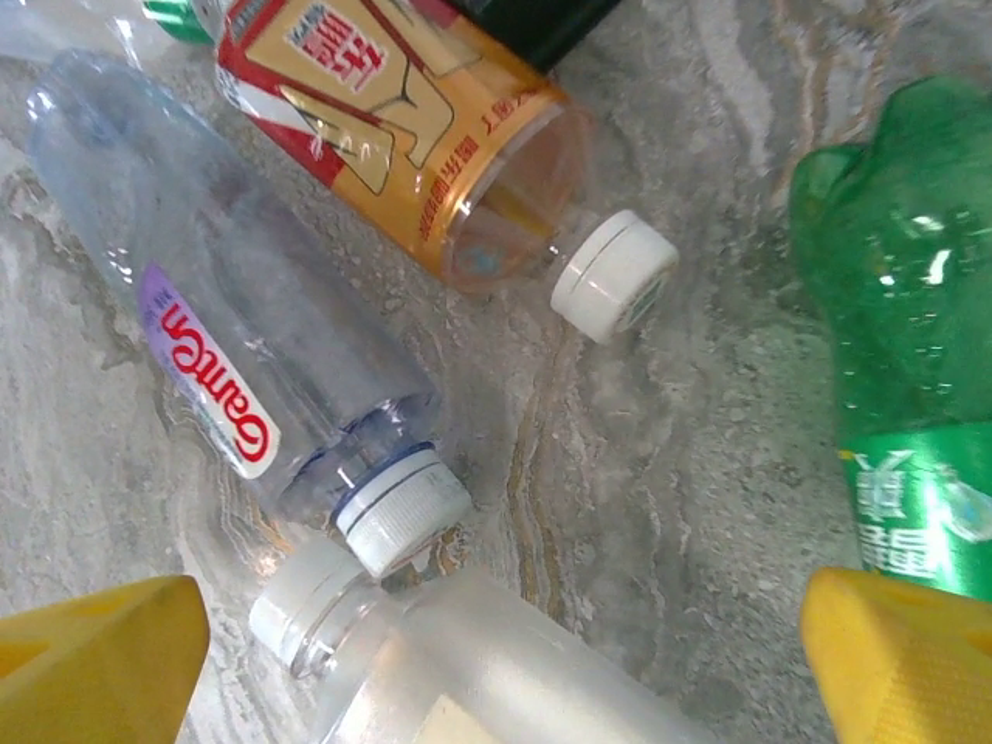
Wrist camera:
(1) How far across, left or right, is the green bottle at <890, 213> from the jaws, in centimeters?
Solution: 7.7 to the right
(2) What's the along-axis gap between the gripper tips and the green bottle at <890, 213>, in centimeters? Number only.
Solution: 5.1
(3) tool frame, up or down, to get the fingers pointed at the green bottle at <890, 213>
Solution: up
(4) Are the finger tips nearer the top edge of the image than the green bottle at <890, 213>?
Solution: no
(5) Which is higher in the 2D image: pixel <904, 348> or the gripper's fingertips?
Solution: pixel <904, 348>
